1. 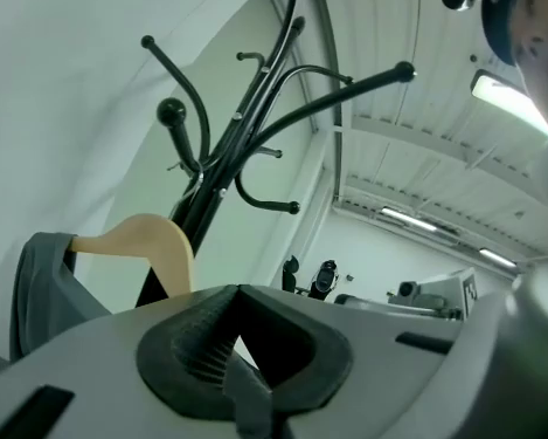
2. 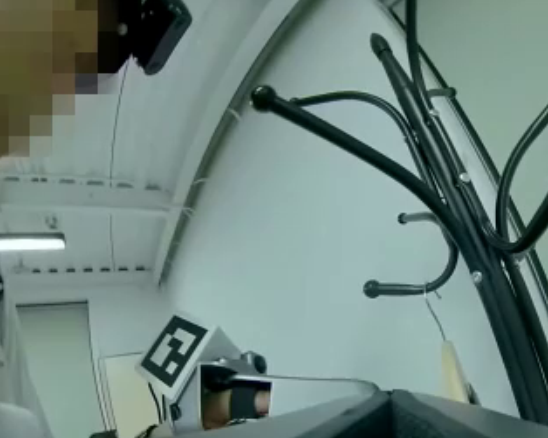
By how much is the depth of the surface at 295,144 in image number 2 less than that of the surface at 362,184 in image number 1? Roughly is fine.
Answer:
2.41 meters
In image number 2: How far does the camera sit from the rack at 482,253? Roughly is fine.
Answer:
0.18 meters
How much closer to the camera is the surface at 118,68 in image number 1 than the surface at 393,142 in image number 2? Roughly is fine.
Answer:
0.45 meters
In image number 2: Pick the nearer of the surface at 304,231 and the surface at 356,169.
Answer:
The surface at 356,169
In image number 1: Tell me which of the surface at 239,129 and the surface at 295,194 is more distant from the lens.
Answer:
The surface at 295,194
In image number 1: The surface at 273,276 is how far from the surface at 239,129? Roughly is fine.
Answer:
1.82 meters
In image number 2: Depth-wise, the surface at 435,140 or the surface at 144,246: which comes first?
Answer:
The surface at 435,140
